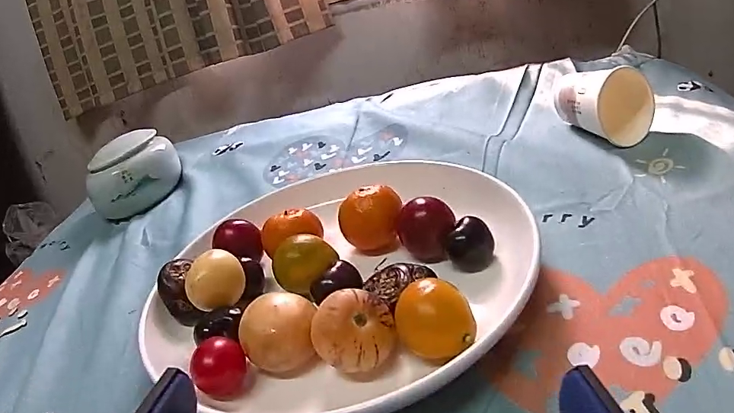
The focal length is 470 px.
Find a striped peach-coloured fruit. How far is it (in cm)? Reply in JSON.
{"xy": [353, 330], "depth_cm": 21.8}
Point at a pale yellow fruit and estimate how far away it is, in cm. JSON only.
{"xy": [279, 332], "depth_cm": 23.3}
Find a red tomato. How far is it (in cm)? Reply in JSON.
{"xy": [218, 366], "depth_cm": 22.5}
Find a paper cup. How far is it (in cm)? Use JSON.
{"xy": [606, 113], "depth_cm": 35.8}
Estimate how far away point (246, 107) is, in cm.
118.2
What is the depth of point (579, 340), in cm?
21.9
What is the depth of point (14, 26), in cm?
107.4
